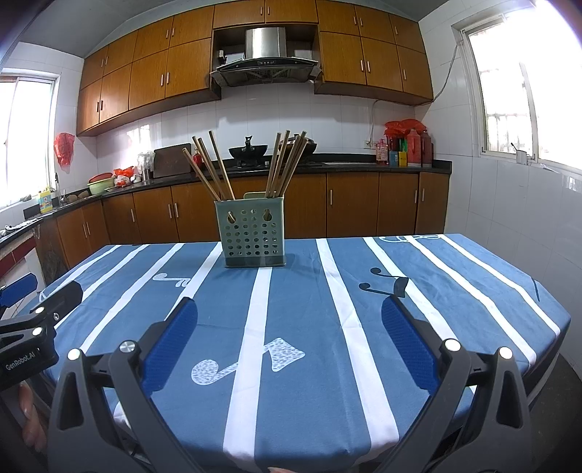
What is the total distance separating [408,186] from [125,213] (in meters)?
2.283

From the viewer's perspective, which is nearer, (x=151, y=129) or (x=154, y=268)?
(x=154, y=268)

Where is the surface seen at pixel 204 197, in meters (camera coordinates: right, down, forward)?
(-0.602, -0.279, 1.480)

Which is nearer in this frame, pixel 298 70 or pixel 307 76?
pixel 298 70

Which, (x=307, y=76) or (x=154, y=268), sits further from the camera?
(x=307, y=76)

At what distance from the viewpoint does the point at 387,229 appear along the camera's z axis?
1671 millimetres

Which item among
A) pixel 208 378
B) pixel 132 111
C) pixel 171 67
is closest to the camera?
pixel 208 378

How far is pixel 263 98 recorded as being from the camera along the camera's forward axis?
69.51 inches

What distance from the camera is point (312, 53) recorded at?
157.8 centimetres

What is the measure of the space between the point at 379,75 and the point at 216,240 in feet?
6.309

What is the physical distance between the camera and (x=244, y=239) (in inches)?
16.92

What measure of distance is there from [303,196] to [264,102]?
3.394 feet

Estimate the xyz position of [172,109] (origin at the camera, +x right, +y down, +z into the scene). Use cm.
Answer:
(-113.8, -123.2, 168.1)

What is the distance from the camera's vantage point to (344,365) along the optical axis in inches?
8.44

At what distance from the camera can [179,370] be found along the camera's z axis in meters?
0.202

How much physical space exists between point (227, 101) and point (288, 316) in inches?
81.44

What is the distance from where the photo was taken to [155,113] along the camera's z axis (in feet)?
5.436

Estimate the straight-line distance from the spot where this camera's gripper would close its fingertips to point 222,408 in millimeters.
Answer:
150

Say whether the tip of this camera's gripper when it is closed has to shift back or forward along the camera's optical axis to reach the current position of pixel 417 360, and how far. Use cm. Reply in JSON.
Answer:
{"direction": "back", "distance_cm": 5.9}

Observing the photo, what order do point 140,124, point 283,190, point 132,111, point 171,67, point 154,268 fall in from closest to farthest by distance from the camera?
point 283,190 → point 154,268 → point 171,67 → point 132,111 → point 140,124

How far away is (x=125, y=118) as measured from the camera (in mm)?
1489

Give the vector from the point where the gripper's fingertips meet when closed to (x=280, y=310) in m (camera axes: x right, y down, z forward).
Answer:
(-0.015, 0.072, 0.187)

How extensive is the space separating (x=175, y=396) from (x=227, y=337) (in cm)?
10.9

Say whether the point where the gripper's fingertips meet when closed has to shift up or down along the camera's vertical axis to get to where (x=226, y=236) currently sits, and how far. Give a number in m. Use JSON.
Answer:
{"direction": "up", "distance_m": 0.037}

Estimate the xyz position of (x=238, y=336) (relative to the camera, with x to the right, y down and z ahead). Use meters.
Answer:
(-0.067, 0.129, 0.265)

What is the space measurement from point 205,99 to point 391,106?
1818mm

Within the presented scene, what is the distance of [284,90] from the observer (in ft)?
5.755
